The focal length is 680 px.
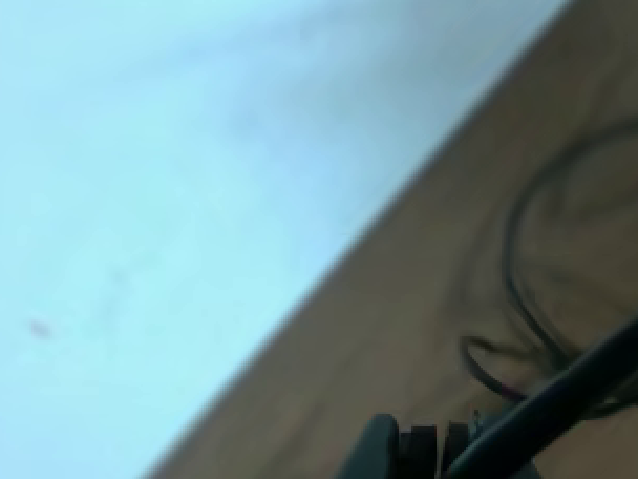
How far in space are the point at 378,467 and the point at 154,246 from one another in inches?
14.84

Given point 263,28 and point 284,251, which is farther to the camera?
point 284,251

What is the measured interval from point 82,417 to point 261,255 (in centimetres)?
18.7

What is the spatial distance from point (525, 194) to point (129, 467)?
41.7 centimetres

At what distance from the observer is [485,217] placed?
16.63 inches

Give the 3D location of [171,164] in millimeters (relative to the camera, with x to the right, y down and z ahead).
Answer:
(-80, -42, 398)

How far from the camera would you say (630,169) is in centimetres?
35.8

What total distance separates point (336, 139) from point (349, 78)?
0.045 m

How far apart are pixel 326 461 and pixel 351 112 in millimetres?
239

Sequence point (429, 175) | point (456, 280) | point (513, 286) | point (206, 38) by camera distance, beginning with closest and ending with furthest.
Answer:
point (206, 38) < point (513, 286) < point (456, 280) < point (429, 175)

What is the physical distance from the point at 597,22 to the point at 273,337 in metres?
0.328

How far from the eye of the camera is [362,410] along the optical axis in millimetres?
466

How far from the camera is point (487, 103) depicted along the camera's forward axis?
1.438 feet

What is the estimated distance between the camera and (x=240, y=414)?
1.822 feet

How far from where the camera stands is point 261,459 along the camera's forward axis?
1.734ft

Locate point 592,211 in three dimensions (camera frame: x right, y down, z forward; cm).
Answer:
(15.6, -1.6, 36.9)

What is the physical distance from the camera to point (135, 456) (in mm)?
612

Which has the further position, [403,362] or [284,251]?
[284,251]

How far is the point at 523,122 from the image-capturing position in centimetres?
41.6

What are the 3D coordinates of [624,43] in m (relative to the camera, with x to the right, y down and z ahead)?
(0.179, -0.116, 0.374)

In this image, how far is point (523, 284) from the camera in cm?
39.4

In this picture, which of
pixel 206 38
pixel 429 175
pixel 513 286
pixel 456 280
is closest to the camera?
pixel 206 38

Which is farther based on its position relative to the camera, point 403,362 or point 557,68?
point 403,362
